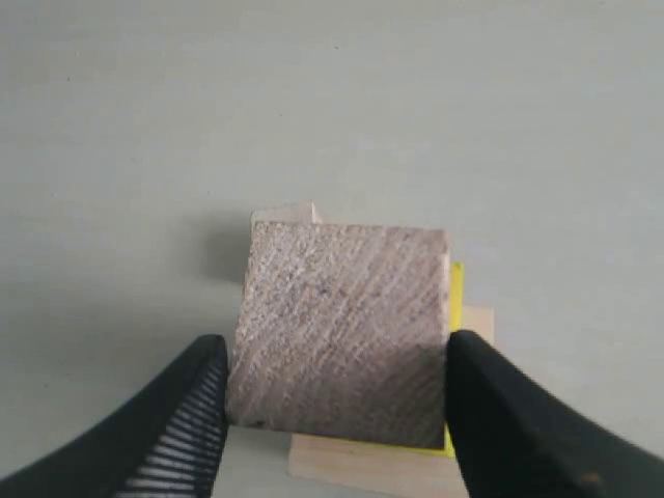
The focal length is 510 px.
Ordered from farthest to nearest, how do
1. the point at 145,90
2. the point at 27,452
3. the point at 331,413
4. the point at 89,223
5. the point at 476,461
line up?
1. the point at 145,90
2. the point at 89,223
3. the point at 27,452
4. the point at 331,413
5. the point at 476,461

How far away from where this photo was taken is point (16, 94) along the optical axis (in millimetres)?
501

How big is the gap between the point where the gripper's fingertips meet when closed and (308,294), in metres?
0.02

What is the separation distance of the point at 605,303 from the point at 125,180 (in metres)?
0.36

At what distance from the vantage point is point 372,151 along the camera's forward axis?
1.231 ft

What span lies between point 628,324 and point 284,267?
0.24 meters

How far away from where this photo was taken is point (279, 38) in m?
0.45

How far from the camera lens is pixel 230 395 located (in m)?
0.09

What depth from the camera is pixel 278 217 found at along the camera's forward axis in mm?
322

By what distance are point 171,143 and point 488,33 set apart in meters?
0.27

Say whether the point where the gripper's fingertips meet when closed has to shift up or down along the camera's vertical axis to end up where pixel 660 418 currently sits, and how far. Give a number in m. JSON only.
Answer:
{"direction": "down", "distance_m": 0.063}

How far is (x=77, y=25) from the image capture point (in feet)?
1.71

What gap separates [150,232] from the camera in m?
0.40

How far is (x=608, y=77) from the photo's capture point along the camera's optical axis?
352 mm

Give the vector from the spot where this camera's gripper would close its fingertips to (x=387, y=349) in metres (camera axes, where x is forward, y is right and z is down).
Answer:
(0.000, 0.012, -0.006)

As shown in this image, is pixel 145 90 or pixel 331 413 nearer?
pixel 331 413

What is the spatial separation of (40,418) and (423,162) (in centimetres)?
31.9

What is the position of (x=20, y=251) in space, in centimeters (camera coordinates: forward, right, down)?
(41.9, -25.2, 1.7)

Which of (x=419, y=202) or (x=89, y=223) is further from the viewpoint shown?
(x=89, y=223)

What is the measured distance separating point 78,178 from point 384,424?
15.88 inches

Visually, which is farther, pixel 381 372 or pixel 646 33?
pixel 646 33

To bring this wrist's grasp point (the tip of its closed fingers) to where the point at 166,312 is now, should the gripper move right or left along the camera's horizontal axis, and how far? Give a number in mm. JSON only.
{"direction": "left", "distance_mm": 118}

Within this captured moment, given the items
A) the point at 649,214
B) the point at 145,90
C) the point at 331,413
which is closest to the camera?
the point at 331,413

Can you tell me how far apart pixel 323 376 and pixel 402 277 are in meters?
0.03

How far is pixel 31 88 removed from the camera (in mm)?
500

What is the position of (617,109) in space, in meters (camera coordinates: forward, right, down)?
(0.341, 0.190, -0.080)

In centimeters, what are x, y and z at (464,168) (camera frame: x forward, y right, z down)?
(35.1, 9.2, -4.2)
